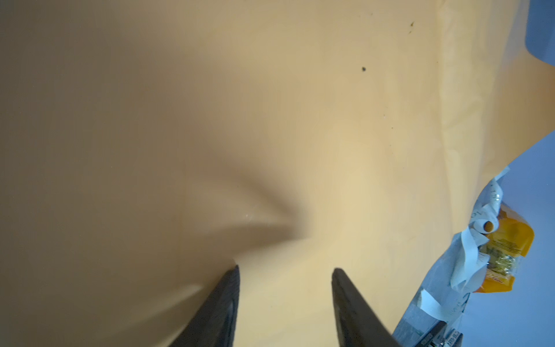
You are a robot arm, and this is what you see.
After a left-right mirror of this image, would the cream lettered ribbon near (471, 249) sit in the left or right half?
left

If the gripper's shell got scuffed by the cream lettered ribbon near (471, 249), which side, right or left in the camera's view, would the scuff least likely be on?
left

